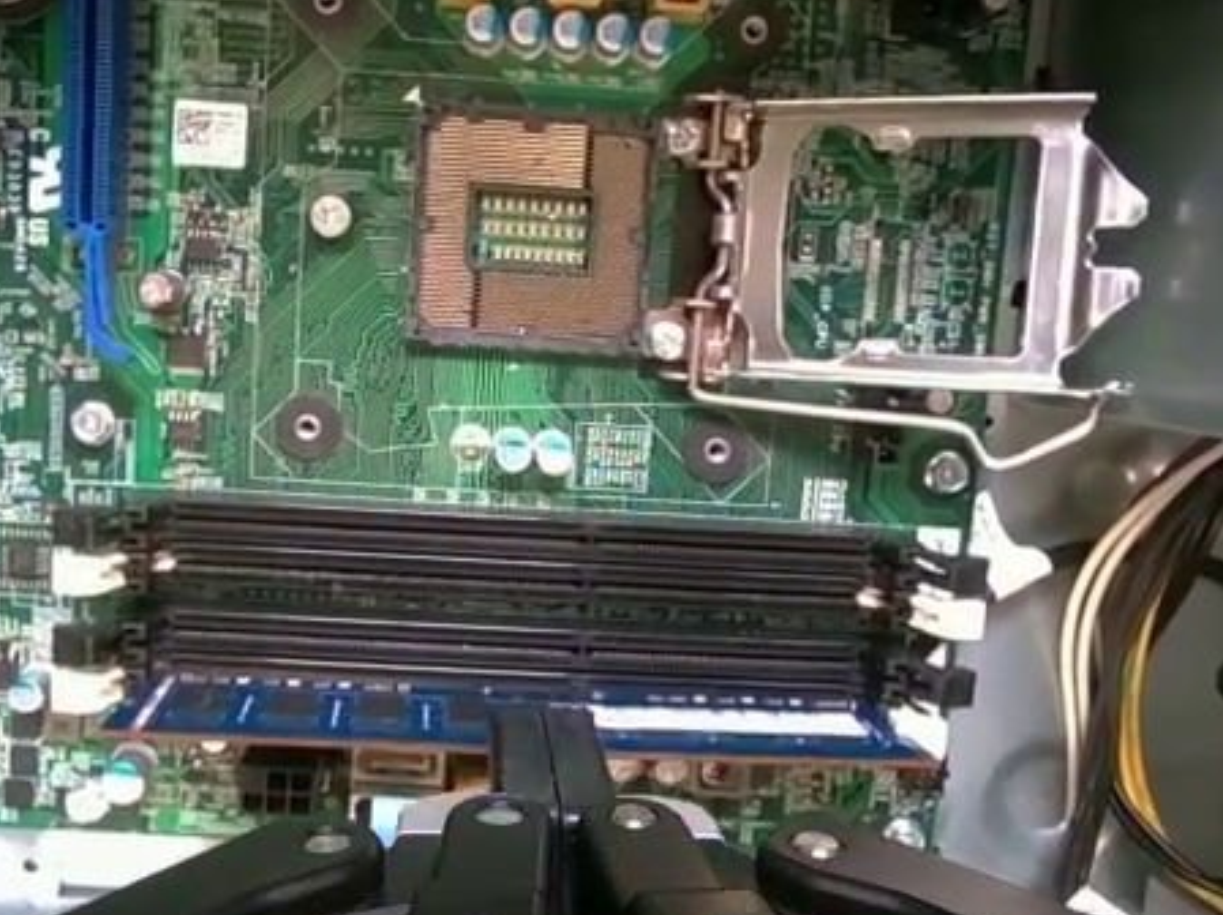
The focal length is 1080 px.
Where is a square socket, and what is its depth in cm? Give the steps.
Location: (537, 216)
Edge pixels: (522, 347), (537, 117)
Size in the image = √((537 − 522)² + (347 − 117)²) = 230 px
True size ≈ 4.1 cm
Distance = focal length × true size ÷ size in the image = 1080 × 4.1 ÷ 230 = 19.3 cm
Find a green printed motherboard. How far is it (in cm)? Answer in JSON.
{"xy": [355, 366], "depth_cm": 19.6}
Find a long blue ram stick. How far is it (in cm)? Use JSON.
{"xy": [734, 725], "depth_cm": 18.2}
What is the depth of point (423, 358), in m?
0.196
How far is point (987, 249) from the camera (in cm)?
19.5
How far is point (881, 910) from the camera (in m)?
0.102
